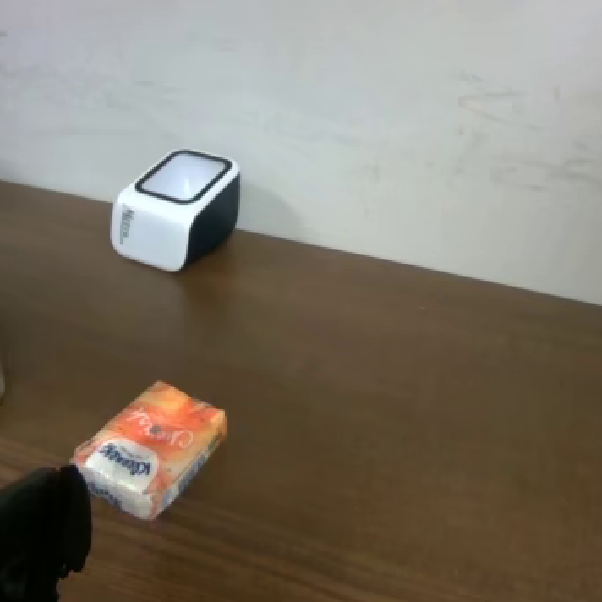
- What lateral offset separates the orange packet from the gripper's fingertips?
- 11.0 cm to the left.
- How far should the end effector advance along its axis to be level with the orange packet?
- 15.8 cm.
